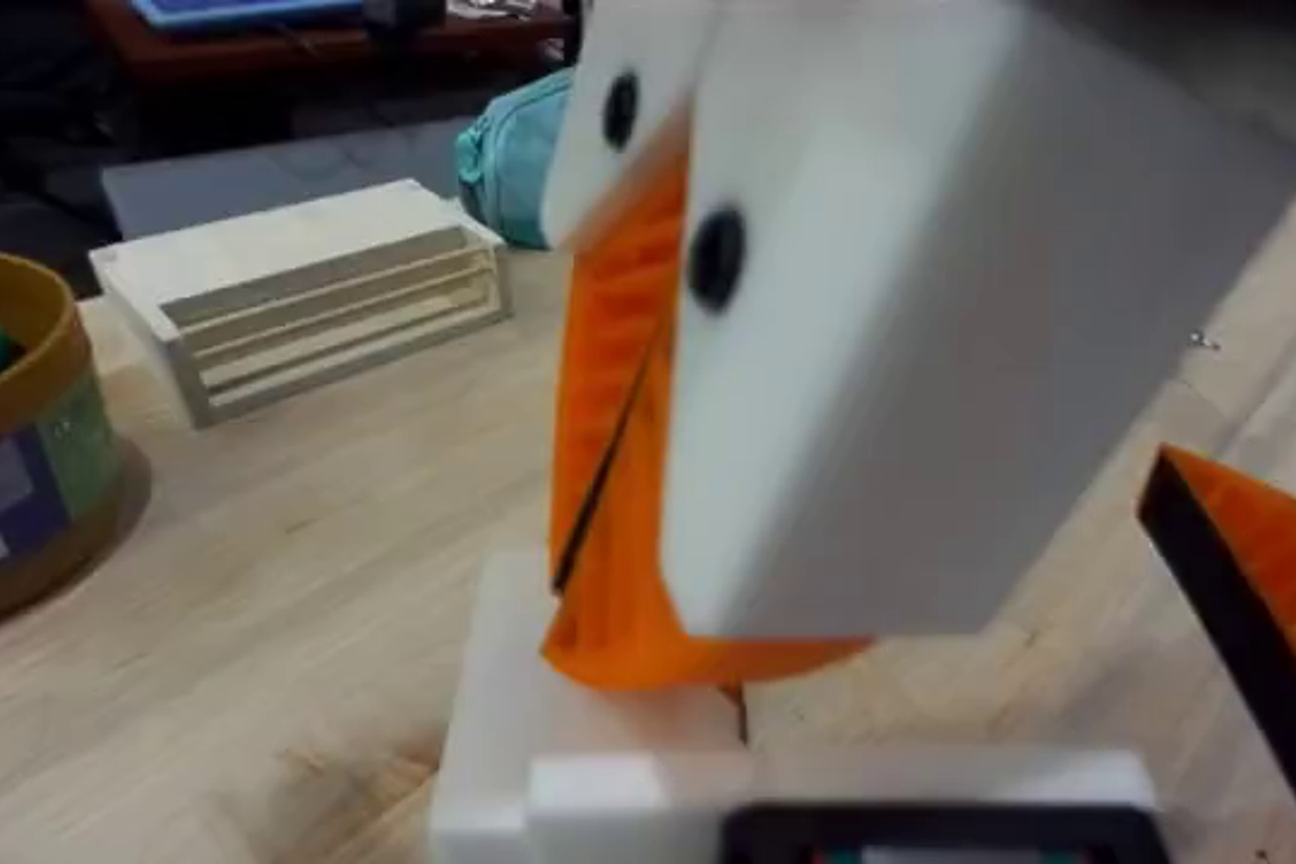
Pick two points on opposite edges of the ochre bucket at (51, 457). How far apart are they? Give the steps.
Physical size ≈ 12.8 cm
Edges: (50, 272), (50, 591)
Size in the image = 591 − 272 = 319 px
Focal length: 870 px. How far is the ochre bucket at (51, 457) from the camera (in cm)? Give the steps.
Distance from the camera = focal length × physical size / size in the image = 870 × 12.8 / 319 = 34.9 cm
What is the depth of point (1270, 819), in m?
0.32
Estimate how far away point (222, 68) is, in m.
1.22
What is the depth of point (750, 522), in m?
0.10
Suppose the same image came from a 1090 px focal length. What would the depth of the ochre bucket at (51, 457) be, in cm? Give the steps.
Distance from the camera = focal length × physical size / size in the image = 1090 × 12.8 / 319 = 43.7 cm
